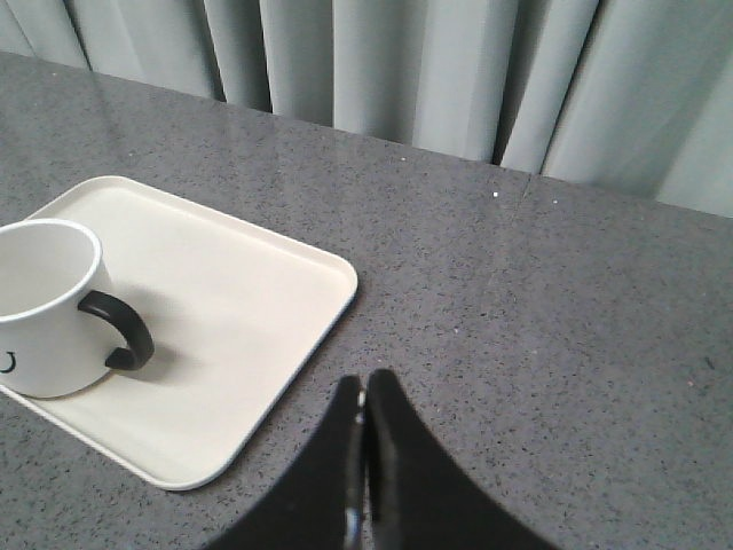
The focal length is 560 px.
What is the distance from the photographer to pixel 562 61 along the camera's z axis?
19.95 inches

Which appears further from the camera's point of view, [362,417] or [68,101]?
[68,101]

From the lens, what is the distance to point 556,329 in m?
0.437

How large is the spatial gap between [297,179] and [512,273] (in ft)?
0.782

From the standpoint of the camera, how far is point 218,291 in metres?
0.461

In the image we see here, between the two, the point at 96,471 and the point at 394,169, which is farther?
the point at 394,169

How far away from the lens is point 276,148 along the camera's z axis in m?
0.623

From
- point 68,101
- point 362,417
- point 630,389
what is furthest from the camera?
point 68,101

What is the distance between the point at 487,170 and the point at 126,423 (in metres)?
0.414

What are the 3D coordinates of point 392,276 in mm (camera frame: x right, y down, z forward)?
(25, 13, 478)

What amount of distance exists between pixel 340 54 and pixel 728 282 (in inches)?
16.71

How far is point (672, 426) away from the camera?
37.7cm

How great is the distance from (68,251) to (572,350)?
0.371m

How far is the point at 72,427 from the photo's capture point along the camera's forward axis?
370 millimetres

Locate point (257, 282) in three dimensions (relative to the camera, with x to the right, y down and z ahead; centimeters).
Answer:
(-8.8, 1.7, 46.9)

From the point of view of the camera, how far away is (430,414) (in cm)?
38.2

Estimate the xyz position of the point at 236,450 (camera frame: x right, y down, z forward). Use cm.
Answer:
(-7.8, 11.7, 34.9)

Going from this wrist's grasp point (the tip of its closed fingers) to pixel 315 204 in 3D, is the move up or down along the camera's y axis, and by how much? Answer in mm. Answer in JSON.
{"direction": "up", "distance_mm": 88}

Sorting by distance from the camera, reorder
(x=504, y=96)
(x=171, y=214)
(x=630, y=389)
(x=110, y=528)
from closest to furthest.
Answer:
(x=110, y=528)
(x=630, y=389)
(x=171, y=214)
(x=504, y=96)

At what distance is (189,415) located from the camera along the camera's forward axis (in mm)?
378

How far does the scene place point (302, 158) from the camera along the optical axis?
60.9cm

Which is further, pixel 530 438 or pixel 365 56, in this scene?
pixel 365 56

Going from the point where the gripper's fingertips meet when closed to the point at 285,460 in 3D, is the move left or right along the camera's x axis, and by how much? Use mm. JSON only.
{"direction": "left", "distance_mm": 52}

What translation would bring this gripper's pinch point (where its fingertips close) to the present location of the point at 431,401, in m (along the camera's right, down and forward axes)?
(0.044, 0.064, 0.273)

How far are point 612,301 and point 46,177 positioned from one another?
0.552 m

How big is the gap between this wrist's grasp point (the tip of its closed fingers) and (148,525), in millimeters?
274

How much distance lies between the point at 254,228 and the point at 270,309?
9.0cm
